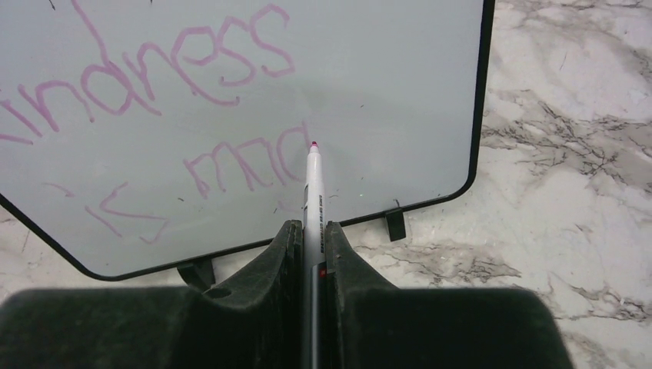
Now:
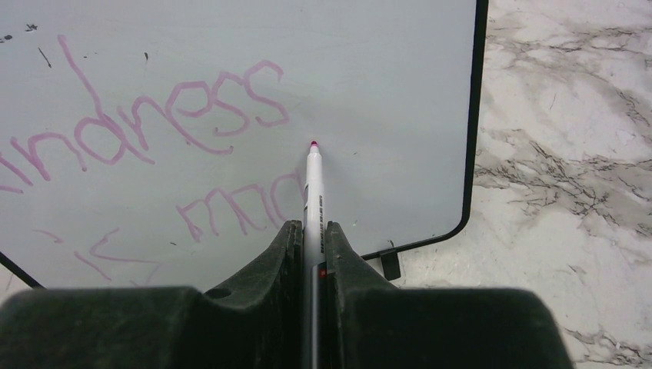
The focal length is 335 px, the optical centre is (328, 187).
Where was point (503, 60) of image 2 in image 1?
[513, 19]
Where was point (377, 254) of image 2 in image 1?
[382, 213]
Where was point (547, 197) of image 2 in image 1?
[555, 158]
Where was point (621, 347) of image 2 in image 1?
[625, 302]
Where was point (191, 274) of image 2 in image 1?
[199, 232]
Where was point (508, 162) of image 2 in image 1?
[516, 123]
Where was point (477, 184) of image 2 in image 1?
[484, 145]
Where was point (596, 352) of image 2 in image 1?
[600, 308]
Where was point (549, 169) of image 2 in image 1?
[557, 129]
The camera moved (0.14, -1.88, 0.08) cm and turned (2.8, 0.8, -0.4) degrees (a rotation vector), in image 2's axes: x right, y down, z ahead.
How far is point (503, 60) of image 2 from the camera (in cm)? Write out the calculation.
Same point in image 1: (513, 19)
Lens distortion: small
Corrected for the turn = (513, 19) rotated by (-2.8, -0.8, 0.4) degrees = (504, 41)
Parallax in y = 41 - 60 = -19 px
Pixels from centre = 41 - 187 = -146 px
Depth = (focal length * move down - pixels from centre * move ahead) / parallax = (335 * (-1.88) - (-146) * 0.08) / (-19) = (-629.8 - (-11.68)) / (-19) = -618.12 / (-19) = 32.5 cm
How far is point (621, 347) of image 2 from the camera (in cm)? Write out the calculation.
Same point in image 1: (625, 302)
Lens distortion: small
Corrected for the turn = (625, 302) rotated by (-2.8, -0.8, 0.4) degrees = (621, 321)
Parallax in y = 321 - 347 = -26 px
Pixels from centre = 321 - 187 = 134 px
Depth = (focal length * move down - pixels from centre * move ahead) / parallax = (335 * (-1.88) - 134 * 0.08) / (-26) = (-629.8 - 10.72) / (-26) = -640.52 / (-26) = 24.6 cm
